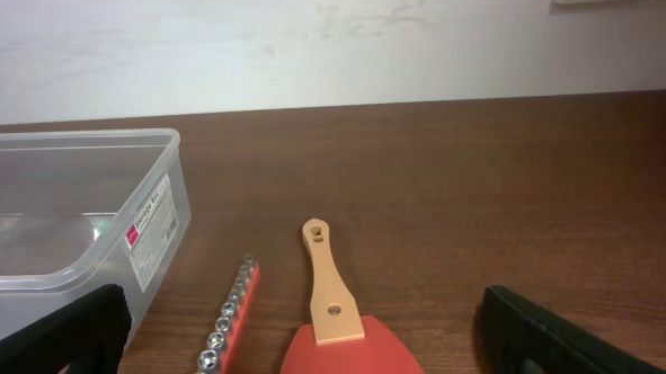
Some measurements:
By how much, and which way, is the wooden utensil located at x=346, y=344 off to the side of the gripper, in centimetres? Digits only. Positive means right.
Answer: 3.0
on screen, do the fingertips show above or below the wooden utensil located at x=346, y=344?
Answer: above
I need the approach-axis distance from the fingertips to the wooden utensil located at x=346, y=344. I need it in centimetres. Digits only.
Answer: 10.9
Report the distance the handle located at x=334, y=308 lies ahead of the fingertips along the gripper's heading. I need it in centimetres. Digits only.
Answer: 13.8
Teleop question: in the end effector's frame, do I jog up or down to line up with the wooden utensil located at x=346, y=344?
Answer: down
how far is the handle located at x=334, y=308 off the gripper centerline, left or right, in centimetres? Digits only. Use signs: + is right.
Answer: 2.4
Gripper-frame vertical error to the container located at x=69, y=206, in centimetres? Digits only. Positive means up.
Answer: -13.1
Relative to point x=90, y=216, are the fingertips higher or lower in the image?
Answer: lower
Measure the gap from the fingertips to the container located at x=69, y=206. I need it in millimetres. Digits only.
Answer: 396
